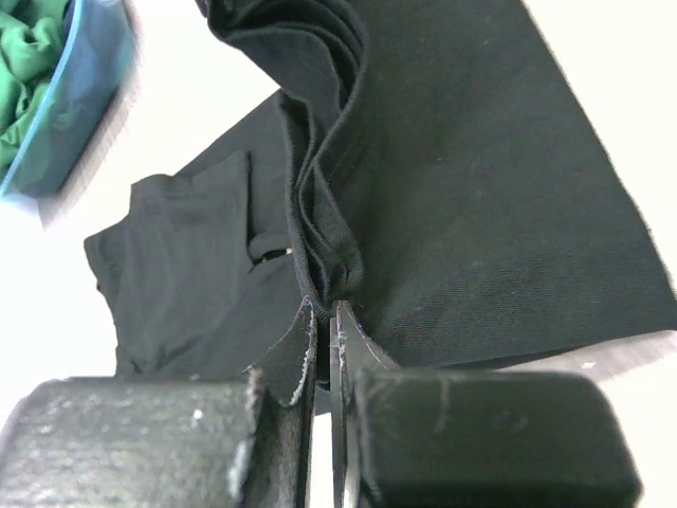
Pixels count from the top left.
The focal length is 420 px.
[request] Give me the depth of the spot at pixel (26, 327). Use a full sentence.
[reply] The distance from the camera to the spot at pixel (26, 327) comes out to 534 millimeters.
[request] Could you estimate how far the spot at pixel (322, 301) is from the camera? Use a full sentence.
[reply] The depth of the spot at pixel (322, 301) is 151 millimeters.
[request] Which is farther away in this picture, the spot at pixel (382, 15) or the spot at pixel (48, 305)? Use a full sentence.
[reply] Of the pair the spot at pixel (382, 15) and the spot at pixel (48, 305), the one farther out is the spot at pixel (48, 305).
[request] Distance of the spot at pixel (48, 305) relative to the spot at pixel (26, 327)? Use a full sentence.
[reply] As the crow flies, the spot at pixel (26, 327) to the spot at pixel (48, 305) is 45 millimeters.
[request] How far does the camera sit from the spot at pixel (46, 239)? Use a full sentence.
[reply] The spot at pixel (46, 239) has a depth from the camera of 617 millimeters.
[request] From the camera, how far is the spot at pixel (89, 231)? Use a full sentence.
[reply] In this image, the depth of the spot at pixel (89, 231) is roughly 531 millimeters.
